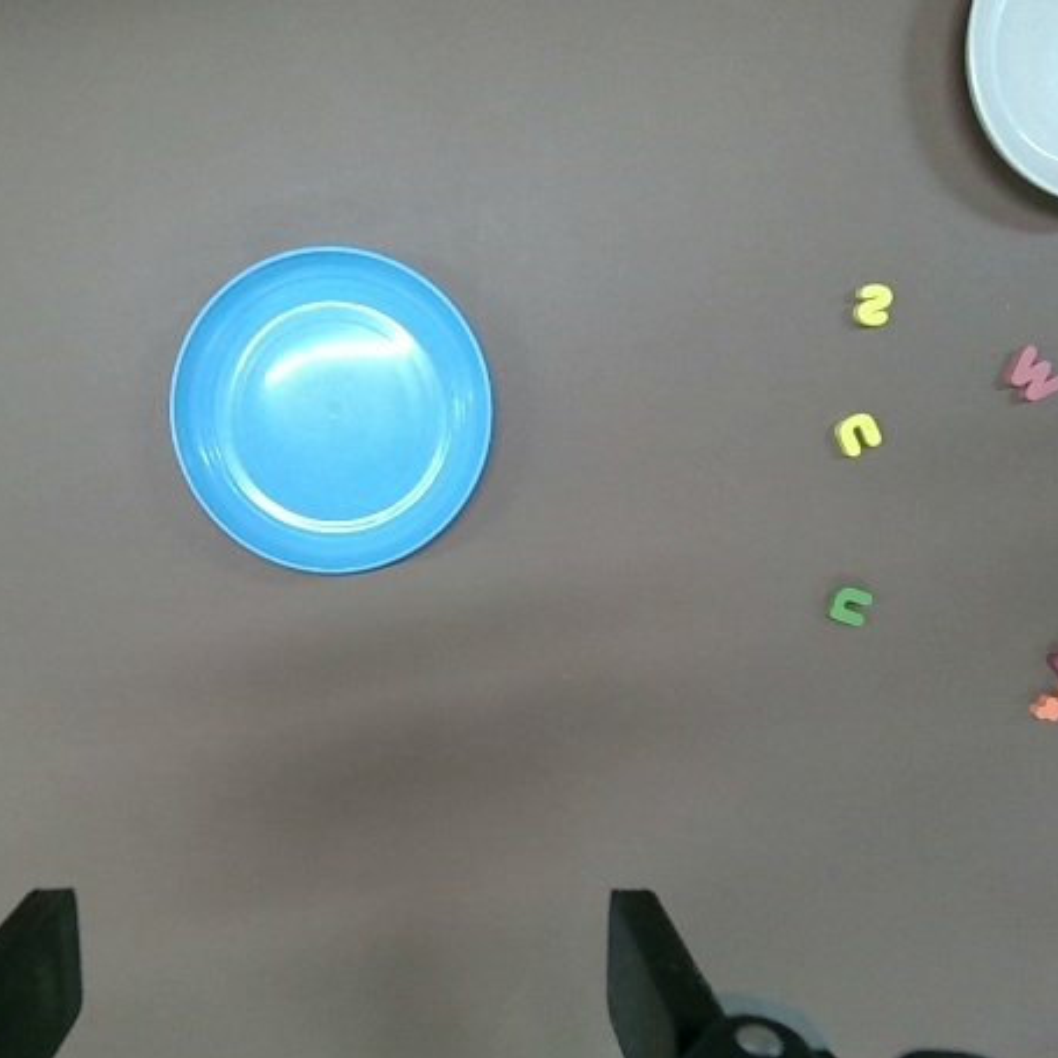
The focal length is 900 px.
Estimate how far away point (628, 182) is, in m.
0.551
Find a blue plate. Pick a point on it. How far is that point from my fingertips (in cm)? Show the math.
Where the fingertips would meet: pixel (345, 909), depth: about 16.4 cm
Blue plate: pixel (331, 408), depth: about 56.8 cm
Ahead = object depth - fingertip depth = 56.8 - 16.4 = 40.4 cm
Right of the fingertips: about -3.4 cm
Down from the fingertips: about -16.3 cm
Straight-line distance = sqrt(ahead^2 + right^2 + down^2) = sqrt(40.4^2 + (-3.4)^2 + (-16.3)^2) = 43.7 cm
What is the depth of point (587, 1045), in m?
0.648
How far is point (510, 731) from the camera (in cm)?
60.9
